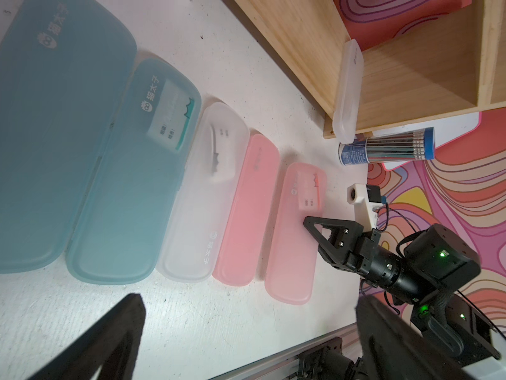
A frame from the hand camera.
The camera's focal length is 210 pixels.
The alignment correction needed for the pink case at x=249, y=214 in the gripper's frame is 0.010 meters to the left and 0.093 meters down.
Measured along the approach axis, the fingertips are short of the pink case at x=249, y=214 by 0.207 meters.
